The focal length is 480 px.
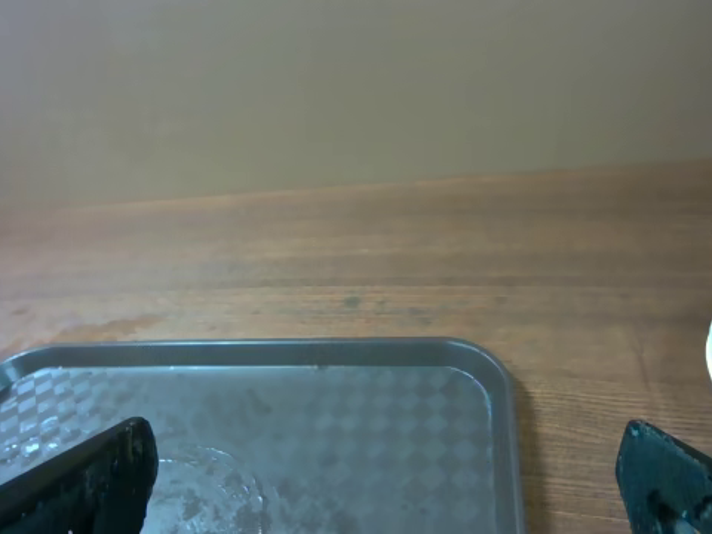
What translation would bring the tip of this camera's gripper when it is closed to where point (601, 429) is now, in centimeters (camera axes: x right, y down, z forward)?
(13.2, 5.7, 16.7)

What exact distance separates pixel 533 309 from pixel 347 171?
341 millimetres

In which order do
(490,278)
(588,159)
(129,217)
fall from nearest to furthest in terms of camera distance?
(490,278) → (588,159) → (129,217)

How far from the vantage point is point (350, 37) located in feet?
1.750

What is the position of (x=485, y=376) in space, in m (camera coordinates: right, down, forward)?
(0.083, 0.070, 0.303)

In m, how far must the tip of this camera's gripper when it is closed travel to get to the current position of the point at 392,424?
0.207

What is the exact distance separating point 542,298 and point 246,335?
0.238 metres

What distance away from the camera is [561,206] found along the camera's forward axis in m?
0.483

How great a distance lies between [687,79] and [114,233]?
69.3 cm

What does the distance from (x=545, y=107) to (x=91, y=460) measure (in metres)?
0.556

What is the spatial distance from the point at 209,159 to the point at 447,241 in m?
0.366

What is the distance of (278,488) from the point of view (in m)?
0.270

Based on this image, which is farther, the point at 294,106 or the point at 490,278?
the point at 294,106

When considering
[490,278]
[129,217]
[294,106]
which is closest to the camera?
[490,278]

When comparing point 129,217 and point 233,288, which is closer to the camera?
point 233,288

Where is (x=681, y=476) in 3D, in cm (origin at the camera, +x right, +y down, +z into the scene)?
(5.1, 3.3, 7.2)

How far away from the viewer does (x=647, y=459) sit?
8.1cm

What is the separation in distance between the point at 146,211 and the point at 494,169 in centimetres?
47.5

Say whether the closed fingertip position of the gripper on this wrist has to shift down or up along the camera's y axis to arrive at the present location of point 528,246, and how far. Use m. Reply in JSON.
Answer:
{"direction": "up", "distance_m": 0.053}

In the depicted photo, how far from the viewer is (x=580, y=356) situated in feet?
1.013

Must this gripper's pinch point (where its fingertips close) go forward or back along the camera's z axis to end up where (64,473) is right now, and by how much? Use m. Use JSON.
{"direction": "back", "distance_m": 0.023}

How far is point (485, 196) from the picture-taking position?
534mm

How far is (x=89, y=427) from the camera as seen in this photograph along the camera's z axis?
1.115ft

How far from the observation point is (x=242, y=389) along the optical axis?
1.121ft

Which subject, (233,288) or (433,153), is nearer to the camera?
(233,288)

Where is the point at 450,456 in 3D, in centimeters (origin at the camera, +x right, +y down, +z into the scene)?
(5.3, 10.6, 26.6)

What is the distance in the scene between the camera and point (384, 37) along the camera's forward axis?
52.5cm
